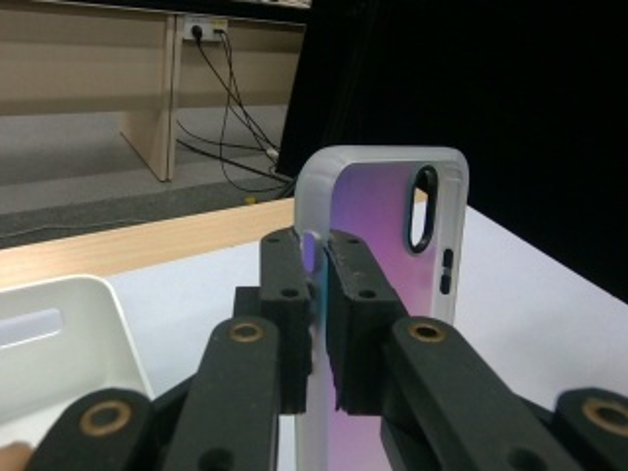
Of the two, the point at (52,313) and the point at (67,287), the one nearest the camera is the point at (67,287).
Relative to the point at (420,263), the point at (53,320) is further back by seventeen centimetres.
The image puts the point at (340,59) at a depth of one hundred forty-two centimetres.
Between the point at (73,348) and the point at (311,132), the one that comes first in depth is the point at (73,348).
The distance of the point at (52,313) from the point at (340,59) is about one hundred thirty centimetres.
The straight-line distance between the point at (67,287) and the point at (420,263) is twenty centimetres.
